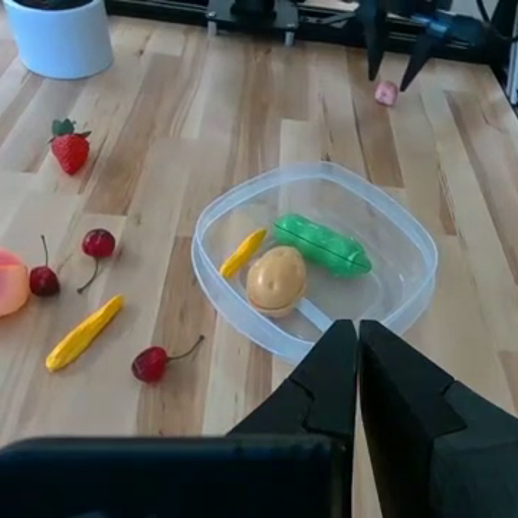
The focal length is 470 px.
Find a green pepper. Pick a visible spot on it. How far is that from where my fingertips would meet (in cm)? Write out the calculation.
Where the fingertips would meet: pixel (364, 345), depth ~ 11.0 cm
Green pepper: pixel (324, 246), depth ~ 38.8 cm
Ahead = object depth - fingertip depth = 38.8 - 11.0 = 27.8 cm
Right of the fingertips ~ -0.8 cm
Down from the fingertips ~ -3.3 cm
Straight-line distance = sqrt(ahead**2 + right**2 + down**2) = sqrt(27.8**2 + (-0.8)**2 + (-3.3)**2) = 28.0 cm
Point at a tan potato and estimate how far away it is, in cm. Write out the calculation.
Position in the image: (276, 281)
Edges: (276, 246), (276, 317)
Apparent span = 317 - 246 = 71 px
Real span ~ 5.4 cm
Distance = focal length * real span / apparent span = 470 * 5.4 / 71 = 35.7 cm
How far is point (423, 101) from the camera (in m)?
0.614
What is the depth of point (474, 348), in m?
0.379
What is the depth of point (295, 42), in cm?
66.2
